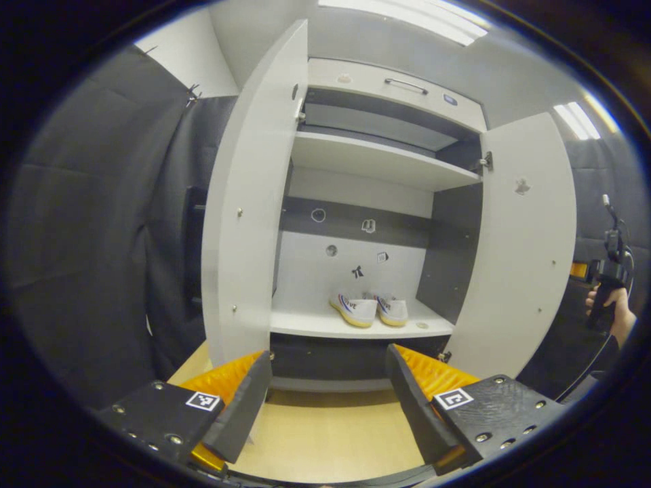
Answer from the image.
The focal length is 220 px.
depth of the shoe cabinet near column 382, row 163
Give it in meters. The camera is 0.529 metres from the shoe cabinet near column 382, row 163.
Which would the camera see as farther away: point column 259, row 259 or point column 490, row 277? Point column 490, row 277.
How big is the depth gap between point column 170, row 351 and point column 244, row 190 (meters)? 0.643 metres, approximately.
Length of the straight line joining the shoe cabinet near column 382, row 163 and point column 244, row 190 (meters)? My estimate is 0.452 metres.
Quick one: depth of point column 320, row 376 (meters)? It's roughly 0.553 metres from the lens.
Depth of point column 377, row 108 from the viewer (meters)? It's 0.472 metres away.
